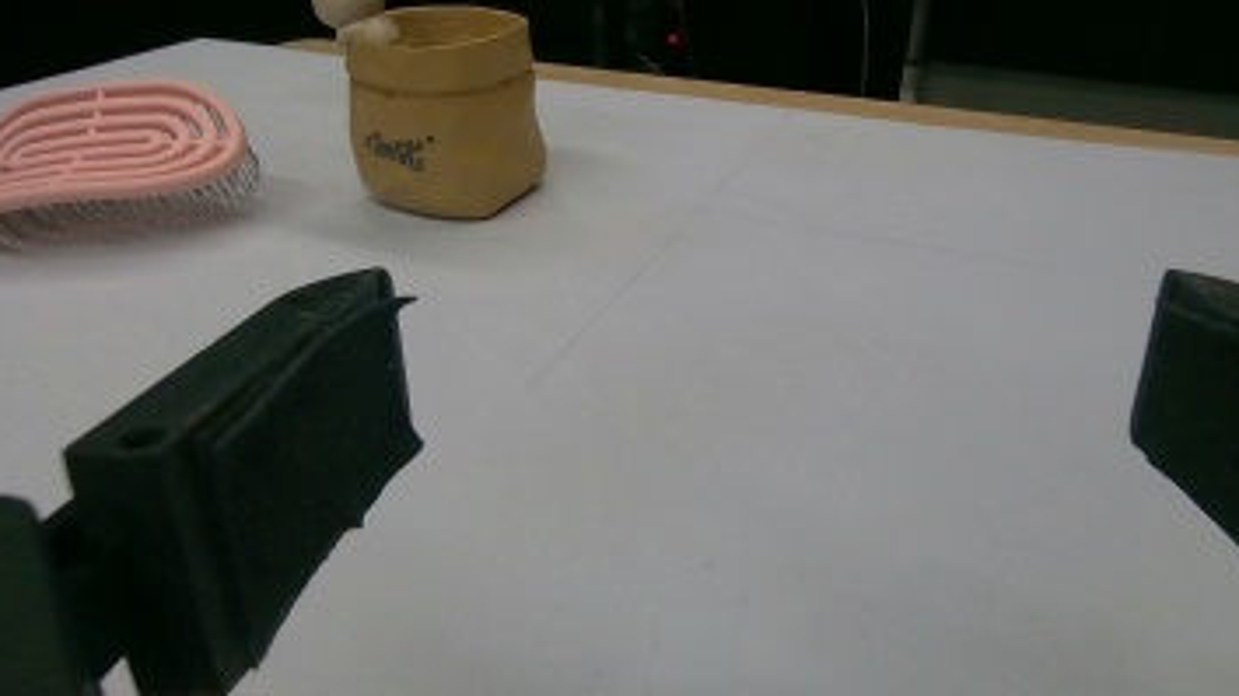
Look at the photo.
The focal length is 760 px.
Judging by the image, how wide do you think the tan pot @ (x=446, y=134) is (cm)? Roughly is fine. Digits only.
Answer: 8
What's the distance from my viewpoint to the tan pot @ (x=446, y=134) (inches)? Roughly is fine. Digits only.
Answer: 12
